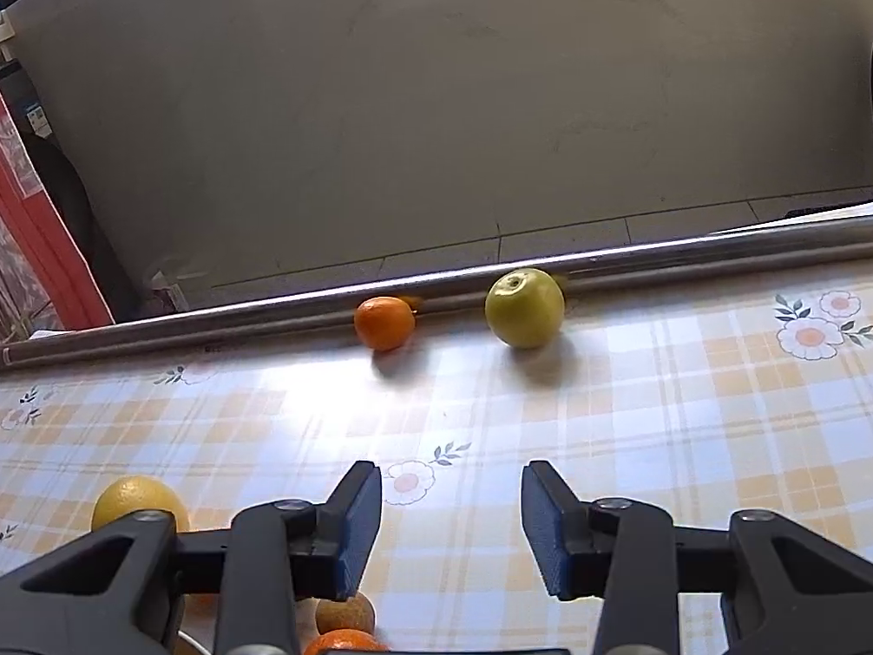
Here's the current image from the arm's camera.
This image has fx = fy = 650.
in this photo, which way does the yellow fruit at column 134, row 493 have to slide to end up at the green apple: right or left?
right
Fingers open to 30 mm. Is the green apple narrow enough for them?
no
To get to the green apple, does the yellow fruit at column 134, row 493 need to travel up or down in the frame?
up
